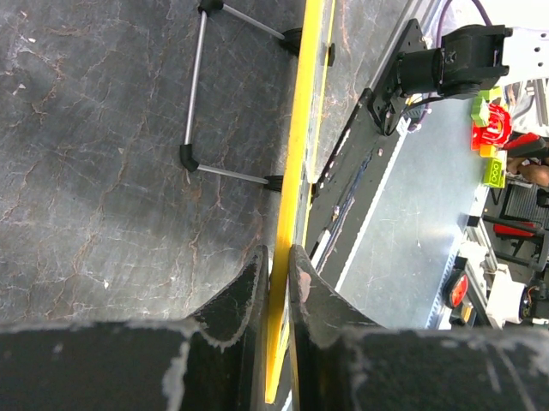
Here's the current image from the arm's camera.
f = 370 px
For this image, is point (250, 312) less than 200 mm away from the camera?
yes

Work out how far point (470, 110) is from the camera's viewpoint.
I'd estimate 825 mm.

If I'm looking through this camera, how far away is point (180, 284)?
I'd estimate 339 mm.

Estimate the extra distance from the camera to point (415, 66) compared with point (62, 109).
269 mm more distance.

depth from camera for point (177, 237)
Roughly 333 mm from the viewpoint.

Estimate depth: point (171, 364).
That's 33 mm.

